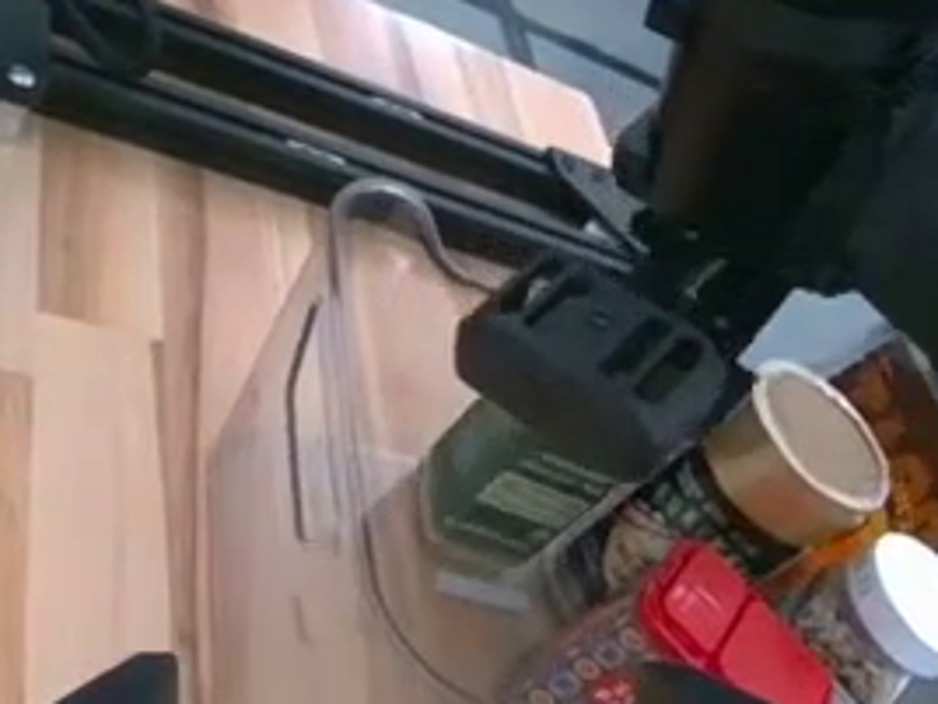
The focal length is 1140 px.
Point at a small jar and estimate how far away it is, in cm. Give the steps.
Location: (887, 625)
Edge pixels: (850, 560), (926, 678)
Span in pixels = √((926 − 850)² + (678 − 560)²) = 140 px
Physical span ≈ 4.1 cm
Depth = focal length × physical span / span in pixels = 1140 × 4.1 / 140 = 33.4 cm
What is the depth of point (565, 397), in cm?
25.5
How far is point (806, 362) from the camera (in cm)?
39.6
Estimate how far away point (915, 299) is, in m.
0.254
